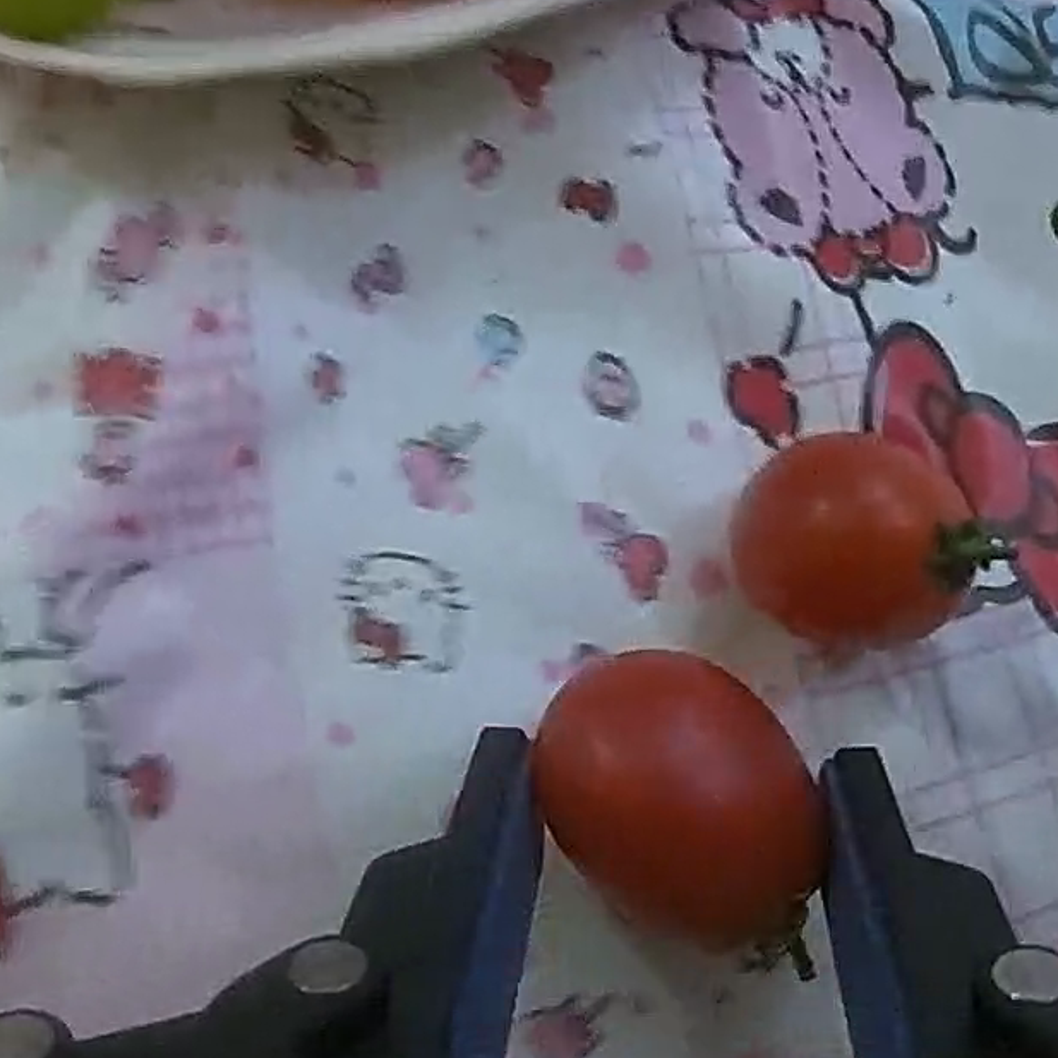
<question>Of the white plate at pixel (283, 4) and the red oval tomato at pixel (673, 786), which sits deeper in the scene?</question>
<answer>the white plate</answer>
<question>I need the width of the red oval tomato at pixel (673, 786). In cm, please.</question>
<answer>3.6 centimeters</answer>
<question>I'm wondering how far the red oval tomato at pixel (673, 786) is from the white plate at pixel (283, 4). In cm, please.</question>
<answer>14.6 centimeters</answer>
